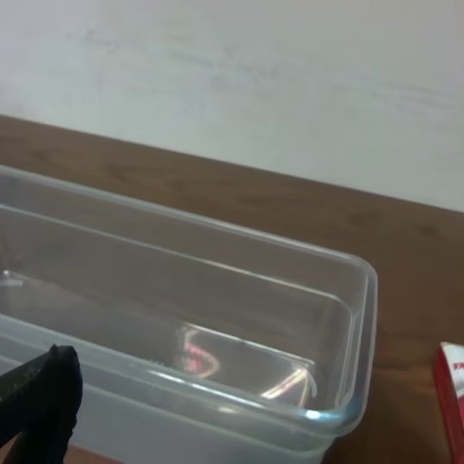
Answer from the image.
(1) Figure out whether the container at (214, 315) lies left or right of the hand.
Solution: left
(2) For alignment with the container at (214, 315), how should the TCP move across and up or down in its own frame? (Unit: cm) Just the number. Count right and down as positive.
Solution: (-6.0, 13.4)
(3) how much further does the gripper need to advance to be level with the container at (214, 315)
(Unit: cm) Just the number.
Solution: 21.1
